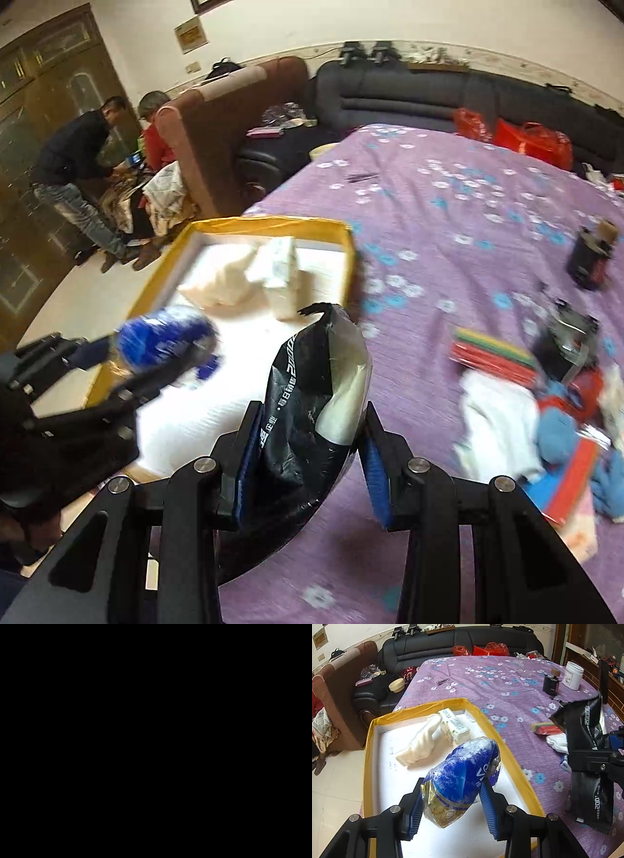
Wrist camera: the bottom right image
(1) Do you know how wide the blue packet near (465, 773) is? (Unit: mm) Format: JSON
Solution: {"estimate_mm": 39}
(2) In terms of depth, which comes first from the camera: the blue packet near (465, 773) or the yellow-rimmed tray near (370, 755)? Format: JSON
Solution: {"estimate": "blue packet"}
